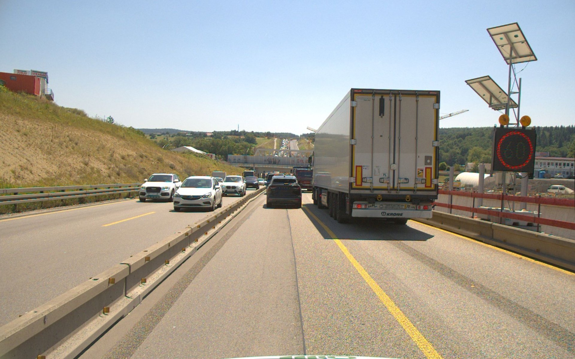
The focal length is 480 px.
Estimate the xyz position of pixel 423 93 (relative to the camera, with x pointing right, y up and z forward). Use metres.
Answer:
(3.61, 2.18, 13.25)

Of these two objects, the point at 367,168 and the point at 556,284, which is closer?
the point at 556,284

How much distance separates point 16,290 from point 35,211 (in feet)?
47.3

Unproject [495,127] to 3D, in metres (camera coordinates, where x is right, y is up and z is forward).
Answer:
(6.70, 1.53, 15.94)

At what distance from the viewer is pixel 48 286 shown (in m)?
6.66

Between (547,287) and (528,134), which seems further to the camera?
(528,134)

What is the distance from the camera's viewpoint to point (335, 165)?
17.6 m

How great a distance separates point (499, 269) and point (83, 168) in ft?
118

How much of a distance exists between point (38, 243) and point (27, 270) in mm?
3293

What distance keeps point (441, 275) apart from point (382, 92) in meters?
6.98

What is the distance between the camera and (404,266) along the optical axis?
856cm

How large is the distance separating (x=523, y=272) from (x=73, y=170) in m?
34.5

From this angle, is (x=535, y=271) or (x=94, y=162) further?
(x=94, y=162)

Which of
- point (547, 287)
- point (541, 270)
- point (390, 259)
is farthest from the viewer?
point (390, 259)

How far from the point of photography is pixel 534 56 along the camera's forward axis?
16574 millimetres

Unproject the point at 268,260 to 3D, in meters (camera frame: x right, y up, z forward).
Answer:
(-0.43, -1.47, 8.83)

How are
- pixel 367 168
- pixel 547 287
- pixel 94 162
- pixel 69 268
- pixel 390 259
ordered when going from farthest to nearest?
1. pixel 94 162
2. pixel 367 168
3. pixel 390 259
4. pixel 69 268
5. pixel 547 287

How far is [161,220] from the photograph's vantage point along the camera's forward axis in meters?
16.8

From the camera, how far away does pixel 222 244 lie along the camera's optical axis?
1085cm

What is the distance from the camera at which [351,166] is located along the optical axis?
44.4 feet

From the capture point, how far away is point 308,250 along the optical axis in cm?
1011

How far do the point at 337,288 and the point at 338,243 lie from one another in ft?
15.0

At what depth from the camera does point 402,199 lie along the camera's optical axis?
50.7 feet
